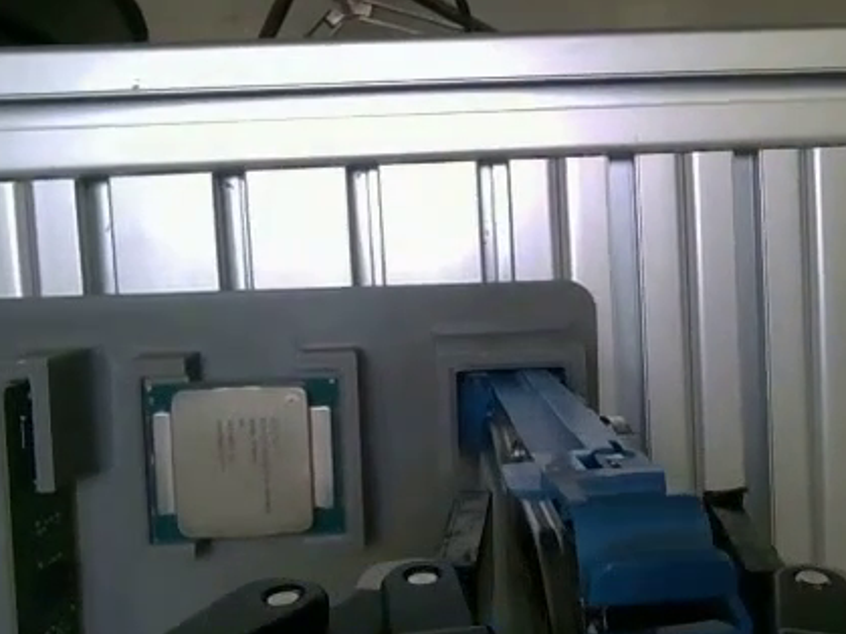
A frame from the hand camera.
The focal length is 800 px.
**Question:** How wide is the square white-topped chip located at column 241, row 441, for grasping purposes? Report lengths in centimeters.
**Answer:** 3.8

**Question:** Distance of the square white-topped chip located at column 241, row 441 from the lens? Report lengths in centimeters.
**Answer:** 22.1

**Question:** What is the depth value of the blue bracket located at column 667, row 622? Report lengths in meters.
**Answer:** 0.111

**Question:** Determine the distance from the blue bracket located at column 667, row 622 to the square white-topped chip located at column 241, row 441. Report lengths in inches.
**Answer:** 5.8

